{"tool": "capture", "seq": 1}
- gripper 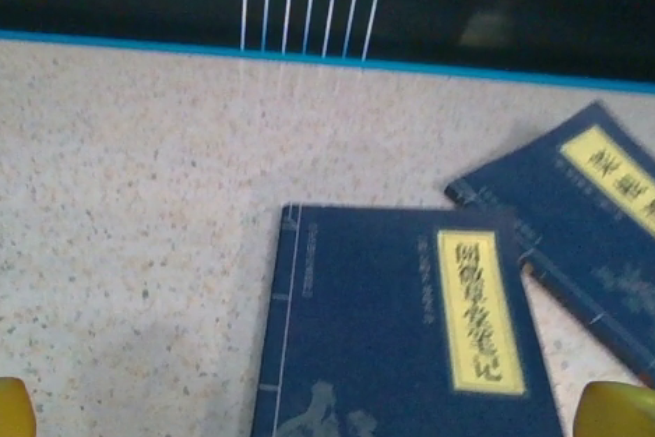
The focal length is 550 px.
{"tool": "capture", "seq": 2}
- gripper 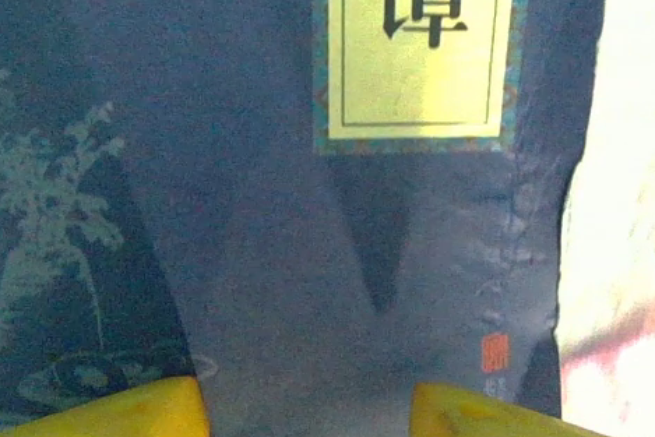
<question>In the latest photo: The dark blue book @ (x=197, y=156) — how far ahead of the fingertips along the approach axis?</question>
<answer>0.7 inches.</answer>
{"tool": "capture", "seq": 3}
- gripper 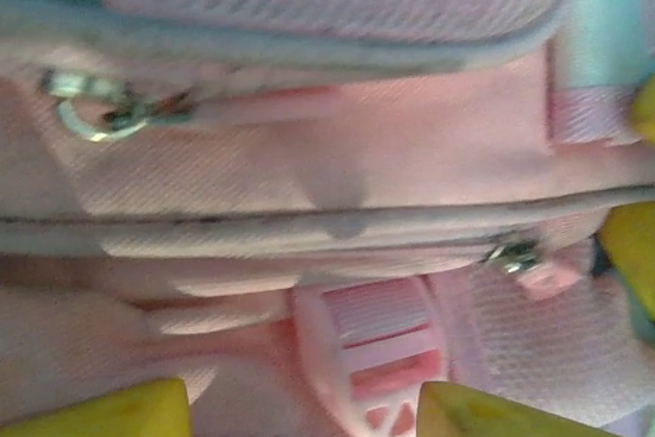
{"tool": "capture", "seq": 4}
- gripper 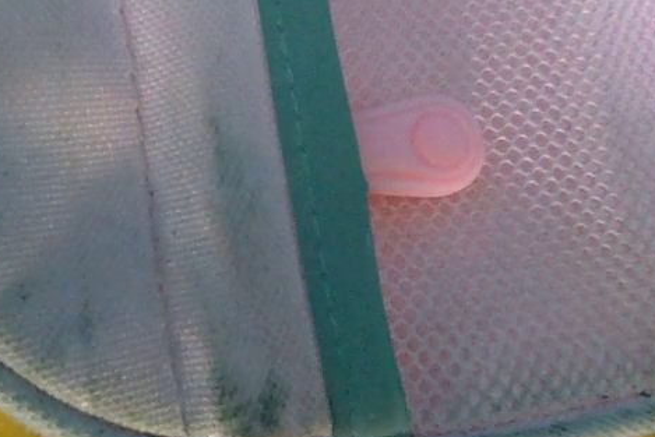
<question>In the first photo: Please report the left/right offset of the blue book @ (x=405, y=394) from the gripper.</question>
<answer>1.8 inches right.</answer>
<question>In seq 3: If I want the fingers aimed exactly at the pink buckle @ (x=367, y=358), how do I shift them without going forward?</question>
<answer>0.5 inches right, 0.1 inches up.</answer>
